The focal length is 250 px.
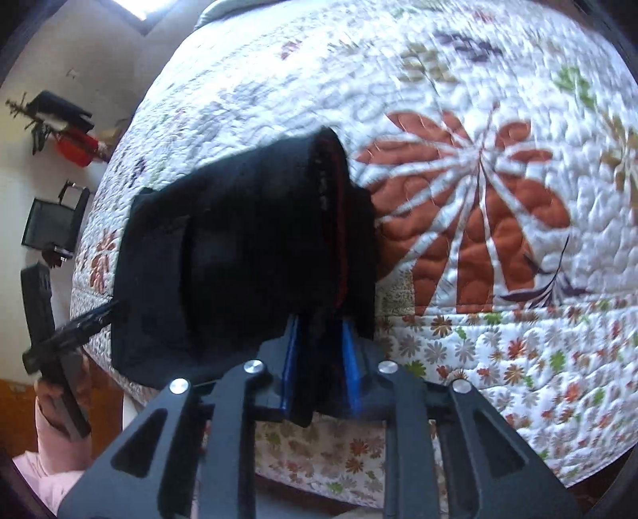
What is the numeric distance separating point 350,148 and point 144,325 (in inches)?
9.06

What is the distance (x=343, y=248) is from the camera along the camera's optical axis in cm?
11.5

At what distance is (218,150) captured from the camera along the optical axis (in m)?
0.25

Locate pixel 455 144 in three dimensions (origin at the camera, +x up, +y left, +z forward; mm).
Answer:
(81, -92, 135)

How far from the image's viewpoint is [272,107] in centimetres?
23.0

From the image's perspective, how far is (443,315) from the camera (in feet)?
0.43

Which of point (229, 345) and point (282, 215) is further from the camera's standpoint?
point (229, 345)

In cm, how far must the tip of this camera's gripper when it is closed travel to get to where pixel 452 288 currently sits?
8.1

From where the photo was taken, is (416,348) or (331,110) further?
(331,110)

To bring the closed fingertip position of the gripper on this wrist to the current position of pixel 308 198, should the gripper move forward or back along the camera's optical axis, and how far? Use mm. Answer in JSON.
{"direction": "back", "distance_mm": 20}

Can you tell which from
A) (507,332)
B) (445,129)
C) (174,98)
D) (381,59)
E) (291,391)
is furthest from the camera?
(174,98)

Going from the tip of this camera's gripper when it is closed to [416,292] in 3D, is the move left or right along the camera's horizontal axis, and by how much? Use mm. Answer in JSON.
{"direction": "right", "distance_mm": 57}

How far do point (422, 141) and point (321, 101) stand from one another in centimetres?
11.1

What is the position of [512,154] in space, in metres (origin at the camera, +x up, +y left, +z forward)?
(0.072, -0.129, 0.114)

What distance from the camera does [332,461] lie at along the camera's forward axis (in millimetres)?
129

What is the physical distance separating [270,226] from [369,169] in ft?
0.28

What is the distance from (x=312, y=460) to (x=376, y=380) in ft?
0.41

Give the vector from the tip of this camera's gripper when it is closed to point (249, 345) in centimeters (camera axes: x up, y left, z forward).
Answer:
(-1.4, 4.4, 0.8)

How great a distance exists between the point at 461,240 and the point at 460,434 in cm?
11.2

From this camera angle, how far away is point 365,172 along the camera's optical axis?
0.532 ft

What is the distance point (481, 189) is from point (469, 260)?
45 mm

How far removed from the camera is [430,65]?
0.16m

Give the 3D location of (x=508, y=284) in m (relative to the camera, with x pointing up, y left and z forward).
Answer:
(-0.013, -0.112, 0.114)

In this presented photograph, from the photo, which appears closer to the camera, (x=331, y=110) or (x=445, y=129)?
(x=445, y=129)

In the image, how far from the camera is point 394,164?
0.15 m

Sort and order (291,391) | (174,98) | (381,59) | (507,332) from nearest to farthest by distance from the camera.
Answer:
(291,391)
(507,332)
(381,59)
(174,98)

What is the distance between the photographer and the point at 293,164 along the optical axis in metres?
0.11
